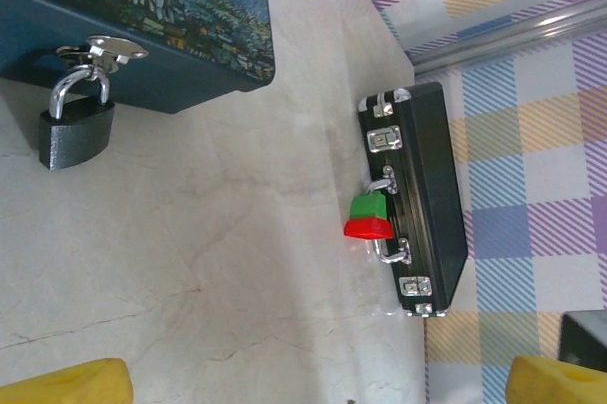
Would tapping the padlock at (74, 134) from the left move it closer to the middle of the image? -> yes
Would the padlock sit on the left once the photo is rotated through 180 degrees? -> no
